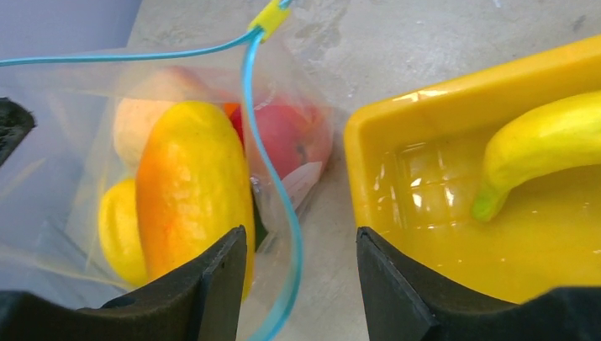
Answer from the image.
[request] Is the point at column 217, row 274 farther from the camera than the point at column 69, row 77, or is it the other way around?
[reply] the point at column 69, row 77
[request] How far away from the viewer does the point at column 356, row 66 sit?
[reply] 30.6 cm
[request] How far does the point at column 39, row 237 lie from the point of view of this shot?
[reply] 50.8 cm
